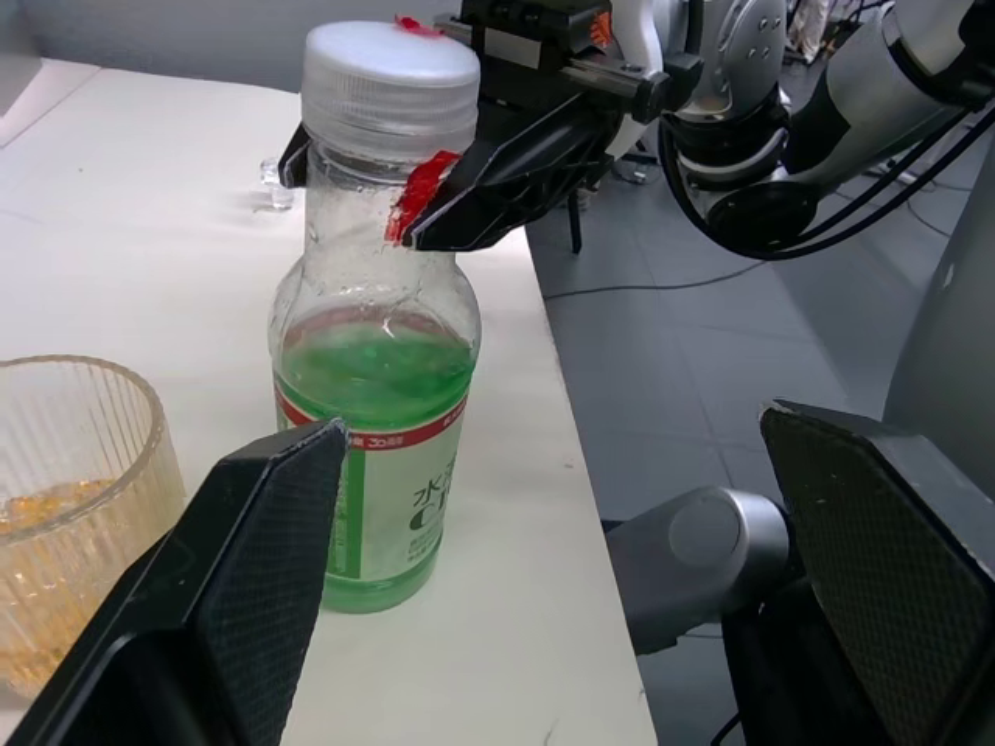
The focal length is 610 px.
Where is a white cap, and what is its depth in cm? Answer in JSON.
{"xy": [389, 92], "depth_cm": 12.4}
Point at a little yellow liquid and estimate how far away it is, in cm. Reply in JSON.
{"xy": [389, 373], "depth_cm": 16.5}
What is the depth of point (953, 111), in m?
0.276
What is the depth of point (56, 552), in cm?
14.6
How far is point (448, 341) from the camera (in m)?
0.170
